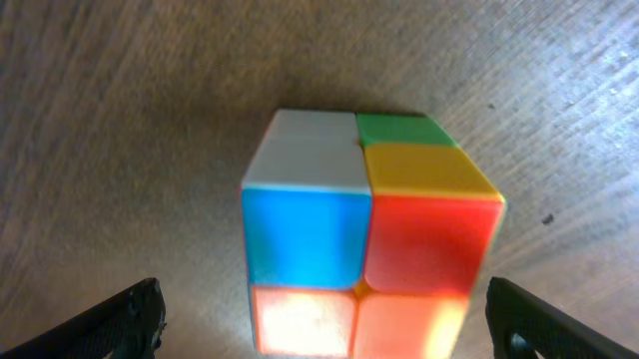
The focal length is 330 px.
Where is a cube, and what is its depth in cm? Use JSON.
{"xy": [371, 222], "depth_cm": 6.1}
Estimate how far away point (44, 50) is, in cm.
9.7
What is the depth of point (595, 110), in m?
0.10
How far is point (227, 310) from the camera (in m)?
0.15
